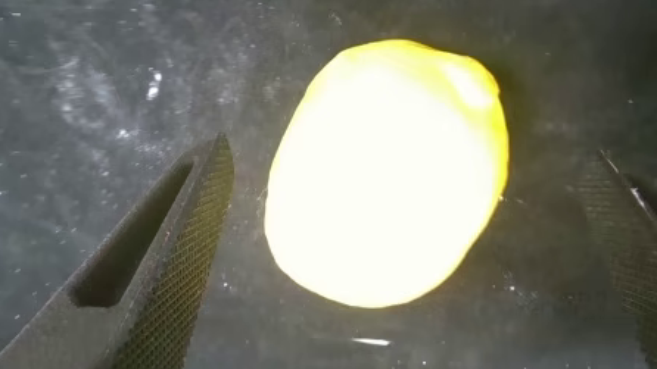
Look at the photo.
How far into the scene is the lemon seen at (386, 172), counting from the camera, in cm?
around 11.2 cm
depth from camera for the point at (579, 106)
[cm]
around 14.1 cm
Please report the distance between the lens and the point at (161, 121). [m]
around 0.174 m
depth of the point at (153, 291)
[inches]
around 3.3 in
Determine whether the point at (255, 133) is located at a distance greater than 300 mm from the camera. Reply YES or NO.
NO
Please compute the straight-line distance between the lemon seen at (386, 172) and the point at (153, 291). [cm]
around 5.5 cm
